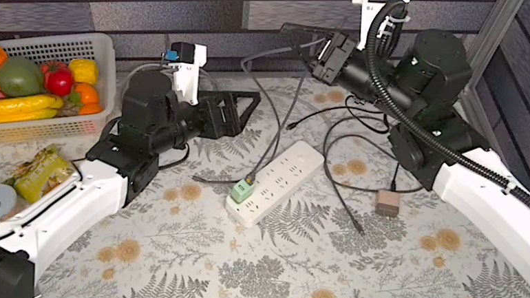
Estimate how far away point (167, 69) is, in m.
1.22
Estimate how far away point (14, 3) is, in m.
1.11
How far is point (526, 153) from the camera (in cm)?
106.3
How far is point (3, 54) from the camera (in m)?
1.12
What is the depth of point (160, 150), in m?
0.71
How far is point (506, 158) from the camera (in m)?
1.14
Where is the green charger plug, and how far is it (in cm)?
(240, 191), 94.1 cm
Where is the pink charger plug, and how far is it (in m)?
(387, 201), 0.987 m
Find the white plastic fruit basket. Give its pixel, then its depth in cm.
(7, 89), 107.6 cm
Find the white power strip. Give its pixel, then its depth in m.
(303, 158), 1.055 m
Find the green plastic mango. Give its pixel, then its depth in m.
(18, 76), 1.097 m
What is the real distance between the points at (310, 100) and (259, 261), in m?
0.43
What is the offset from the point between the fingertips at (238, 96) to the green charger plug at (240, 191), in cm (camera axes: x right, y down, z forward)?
1.2, 17.4, 12.3
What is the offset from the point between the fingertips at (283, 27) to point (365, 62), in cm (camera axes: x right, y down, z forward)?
9.2, 5.4, -5.6
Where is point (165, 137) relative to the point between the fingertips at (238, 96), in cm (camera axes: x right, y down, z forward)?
-11.0, 6.5, -11.2
